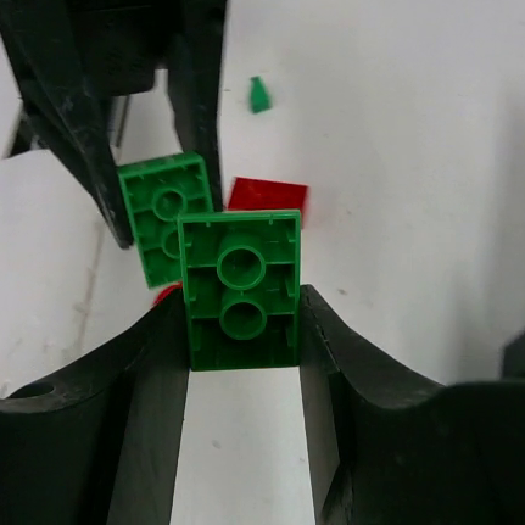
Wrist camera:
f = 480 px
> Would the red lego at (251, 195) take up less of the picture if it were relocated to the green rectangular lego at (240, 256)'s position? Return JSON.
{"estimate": "no"}
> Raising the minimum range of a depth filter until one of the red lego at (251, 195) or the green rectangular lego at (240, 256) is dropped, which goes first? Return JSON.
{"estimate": "the green rectangular lego"}
